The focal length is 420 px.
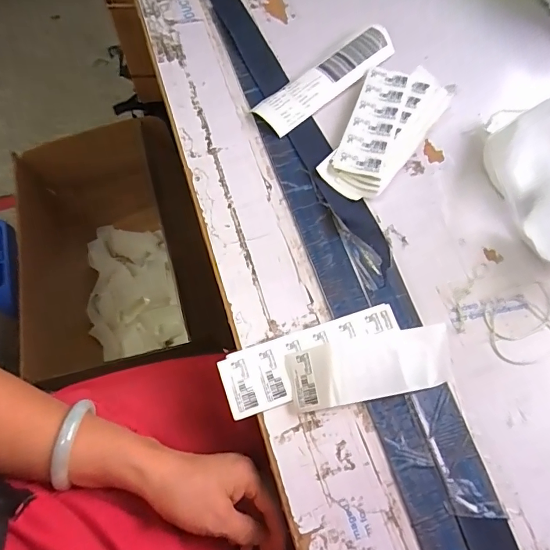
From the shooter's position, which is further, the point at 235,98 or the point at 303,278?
the point at 235,98

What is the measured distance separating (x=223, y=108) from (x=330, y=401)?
0.34 metres

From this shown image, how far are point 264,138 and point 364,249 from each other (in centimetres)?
17.1

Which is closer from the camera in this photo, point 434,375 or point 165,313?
point 434,375

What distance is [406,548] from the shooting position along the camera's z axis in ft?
1.06

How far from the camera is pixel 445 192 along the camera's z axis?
0.44 metres

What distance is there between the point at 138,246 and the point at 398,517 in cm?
101.1

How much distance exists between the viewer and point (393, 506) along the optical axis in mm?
333

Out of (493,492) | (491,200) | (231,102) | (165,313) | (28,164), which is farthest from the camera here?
(165,313)

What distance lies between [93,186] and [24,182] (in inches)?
5.91

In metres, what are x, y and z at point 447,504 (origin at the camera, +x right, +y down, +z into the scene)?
(0.137, 0.181, 0.332)

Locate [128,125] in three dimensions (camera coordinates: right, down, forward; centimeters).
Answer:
(-31.3, -31.8, 89.5)

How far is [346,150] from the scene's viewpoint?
44.6 centimetres

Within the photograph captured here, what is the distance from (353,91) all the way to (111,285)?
86.2 cm

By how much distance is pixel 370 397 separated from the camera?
13.52 inches

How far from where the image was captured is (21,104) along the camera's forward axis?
1.40 m

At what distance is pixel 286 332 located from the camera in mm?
387

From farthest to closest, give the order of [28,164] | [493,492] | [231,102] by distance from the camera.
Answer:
[28,164]
[231,102]
[493,492]

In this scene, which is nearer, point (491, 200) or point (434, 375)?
point (434, 375)

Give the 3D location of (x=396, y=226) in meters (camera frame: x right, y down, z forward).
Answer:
(0.121, -0.049, 0.420)

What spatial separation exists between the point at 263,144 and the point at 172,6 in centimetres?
25.3

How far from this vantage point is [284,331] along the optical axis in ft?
1.27

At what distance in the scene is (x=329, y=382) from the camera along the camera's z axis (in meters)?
0.35
